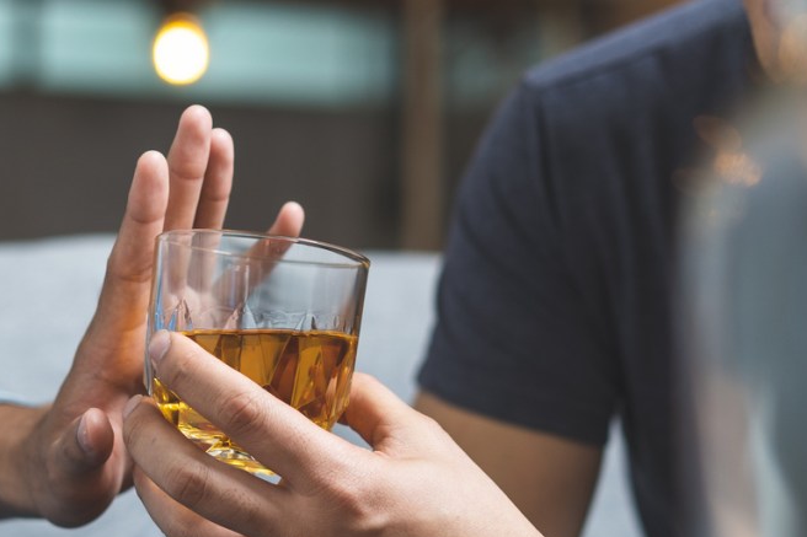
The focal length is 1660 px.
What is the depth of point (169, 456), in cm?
61.7
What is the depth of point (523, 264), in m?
0.911
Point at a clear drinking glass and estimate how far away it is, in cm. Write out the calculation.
Location: (261, 322)
Edges: (158, 247), (347, 386)
Size in the image = √((347 - 158)² + (386 - 247)²) = 235 px
Physical size ≈ 8.9 cm
Distance from the camera = focal length · physical size / size in the image = 1660 · 8.9 / 235 = 62.9 cm
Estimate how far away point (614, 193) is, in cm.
88.9
